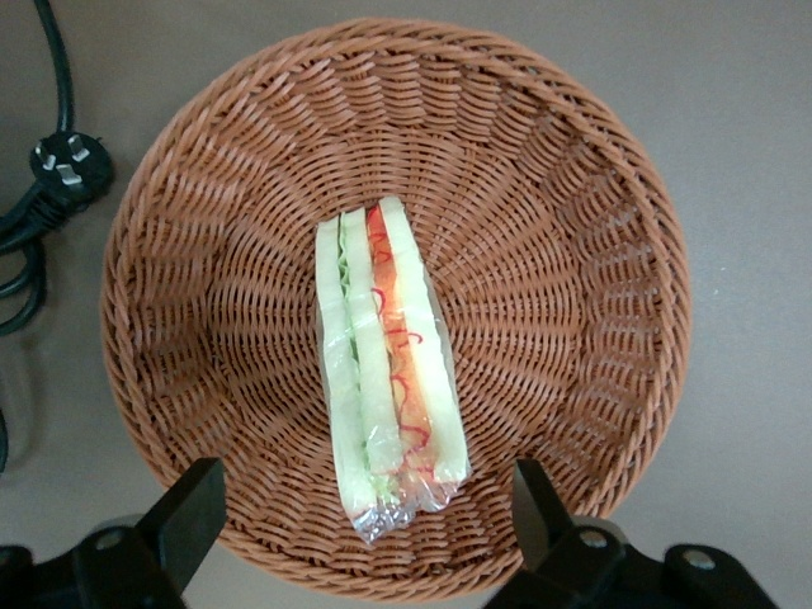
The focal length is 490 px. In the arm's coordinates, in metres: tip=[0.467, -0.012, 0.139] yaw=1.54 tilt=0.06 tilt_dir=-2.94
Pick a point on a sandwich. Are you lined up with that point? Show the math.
Sandwich: pixel (383, 368)
Going straight down, the gripper lands at: (376, 448)
Error right in the image ≈ 0.002 m
Error up in the image ≈ 0.025 m
Image right, in the arm's axes = (cos(yaw), sin(yaw)) = (cos(1.54), sin(1.54)) = (0.031, 1.000)
Image up, in the arm's axes = (-sin(yaw), cos(yaw)) = (-1.000, 0.031)
Move = error right * image right + error up * image up = 0.002 * (0.031, 1.000) + 0.025 * (-1.000, 0.031) = (-0.025, 0.003) m
Target = tip + move = (0.467, -0.012) + (-0.025, 0.003) = (0.442, -0.009) m
Length of the move = sqrt((-0.025)^2 + 0.003^2) = 0.025 m
Lined up (within 0.02 m)? 0.025 >= 0.02, so no
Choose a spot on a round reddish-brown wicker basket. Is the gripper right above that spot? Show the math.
Round reddish-brown wicker basket: pixel (571, 240)
Going straight down, the gripper lands at: (376, 448)
Error right in the image ≈ 0.103 m
Error up in the image ≈ 0.078 m
Image right, in the arm's axes = (cos(yaw), sin(yaw)) = (cos(1.54), sin(1.54)) = (0.031, 1.000)
Image up, in the arm's axes = (-sin(yaw), cos(yaw)) = (-1.000, 0.031)
Move = error right * image right + error up * image up = 0.103 * (0.031, 1.000) + 0.078 * (-1.000, 0.031) = (-0.075, 0.105) m
Target = tip + move = (0.467, -0.012) + (-0.075, 0.105) = (0.392, 0.093) m
Length of the move = sqrt((-0.075)^2 + 0.105^2) = 0.129 m
Lined up (within 0.02 m)? 0.129 >= 0.02, so no
